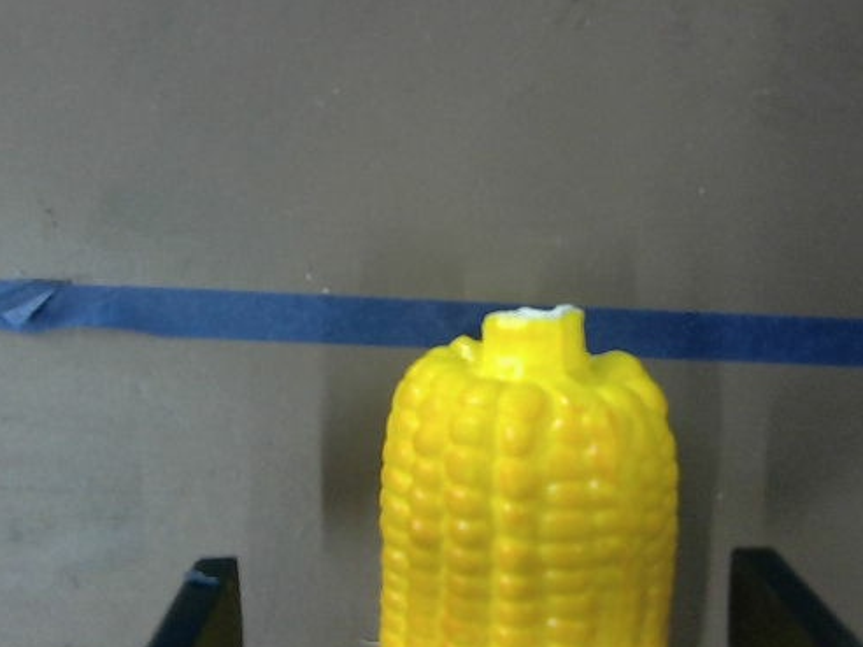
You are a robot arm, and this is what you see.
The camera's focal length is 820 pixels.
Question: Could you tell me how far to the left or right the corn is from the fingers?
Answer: 0.2 in to the right, roughly.

